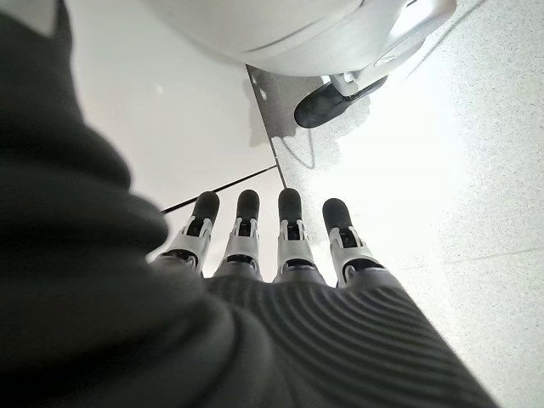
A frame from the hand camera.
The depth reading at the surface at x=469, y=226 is 18.7 inches.
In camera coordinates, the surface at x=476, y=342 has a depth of 20.3 inches.
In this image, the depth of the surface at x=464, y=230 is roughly 19.0 inches.
